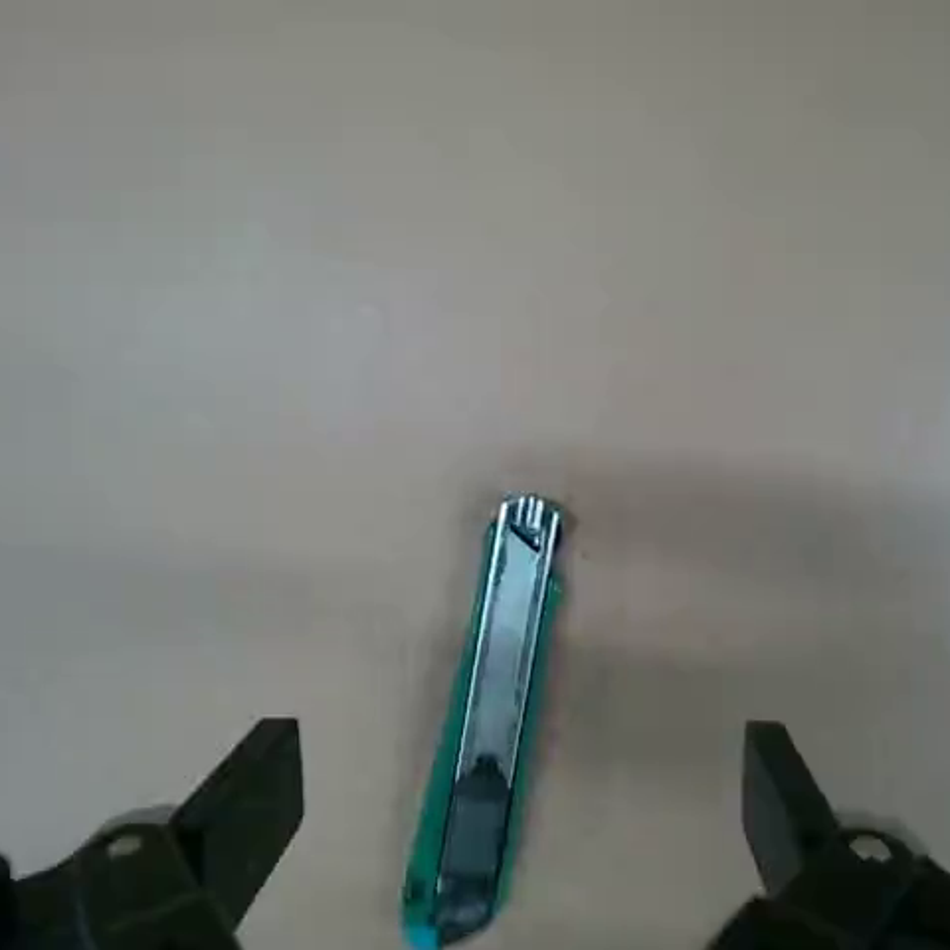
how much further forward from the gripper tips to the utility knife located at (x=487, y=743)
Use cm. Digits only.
11.5
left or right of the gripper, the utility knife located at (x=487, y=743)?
left
